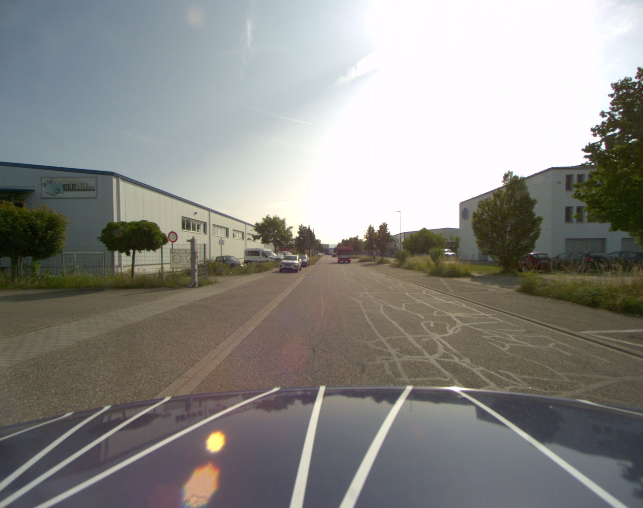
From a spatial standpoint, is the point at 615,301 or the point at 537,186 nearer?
the point at 615,301

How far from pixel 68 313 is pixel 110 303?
1418 mm

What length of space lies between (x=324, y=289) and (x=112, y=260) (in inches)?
669

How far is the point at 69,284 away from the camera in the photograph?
1221cm

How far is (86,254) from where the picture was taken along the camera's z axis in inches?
672

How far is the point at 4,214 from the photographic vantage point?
1181 cm

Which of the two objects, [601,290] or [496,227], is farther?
[496,227]

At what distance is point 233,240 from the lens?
43187 millimetres

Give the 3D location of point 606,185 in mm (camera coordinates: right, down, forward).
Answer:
(8431, -2012, 7564)

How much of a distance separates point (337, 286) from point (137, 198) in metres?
19.0

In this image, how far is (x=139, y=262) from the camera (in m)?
21.7

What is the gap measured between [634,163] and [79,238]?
29.0 m

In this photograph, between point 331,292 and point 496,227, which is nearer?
point 331,292

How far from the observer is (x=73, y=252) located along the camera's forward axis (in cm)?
1923

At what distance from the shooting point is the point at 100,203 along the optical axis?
62.9ft

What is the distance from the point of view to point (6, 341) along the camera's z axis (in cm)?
483

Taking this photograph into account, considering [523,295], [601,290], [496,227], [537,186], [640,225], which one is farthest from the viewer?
[537,186]

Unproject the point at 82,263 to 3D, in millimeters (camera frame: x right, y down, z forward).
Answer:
(-17668, 697, 19189)

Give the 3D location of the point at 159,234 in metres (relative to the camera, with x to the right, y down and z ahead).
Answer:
(-7.58, -0.87, 12.10)

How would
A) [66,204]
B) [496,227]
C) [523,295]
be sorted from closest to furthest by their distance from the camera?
[523,295]
[496,227]
[66,204]

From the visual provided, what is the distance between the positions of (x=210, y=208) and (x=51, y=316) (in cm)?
2954

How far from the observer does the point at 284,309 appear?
826 cm

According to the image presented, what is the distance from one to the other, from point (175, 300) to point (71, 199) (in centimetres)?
1734
